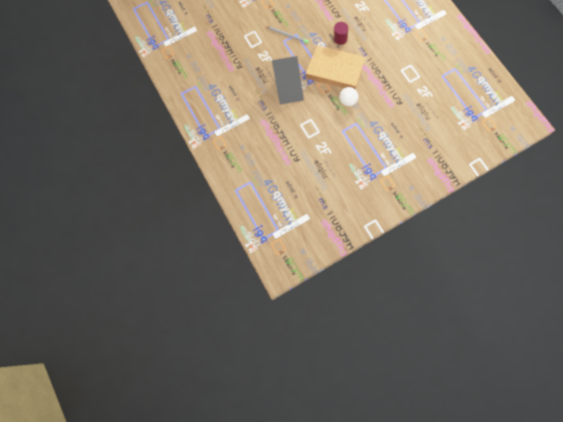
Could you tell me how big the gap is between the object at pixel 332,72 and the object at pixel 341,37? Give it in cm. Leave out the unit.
1.5
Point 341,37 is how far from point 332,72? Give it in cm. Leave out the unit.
9.1
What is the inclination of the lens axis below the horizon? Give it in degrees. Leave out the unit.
75
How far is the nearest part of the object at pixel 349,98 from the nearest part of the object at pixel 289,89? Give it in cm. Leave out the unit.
8.7
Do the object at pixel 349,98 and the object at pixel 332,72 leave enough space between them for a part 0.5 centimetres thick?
Yes.
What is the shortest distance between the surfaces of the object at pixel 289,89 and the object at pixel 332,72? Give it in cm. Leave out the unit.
1.4
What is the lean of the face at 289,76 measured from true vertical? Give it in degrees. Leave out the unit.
35
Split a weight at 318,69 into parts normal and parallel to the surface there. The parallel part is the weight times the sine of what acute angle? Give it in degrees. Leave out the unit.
15
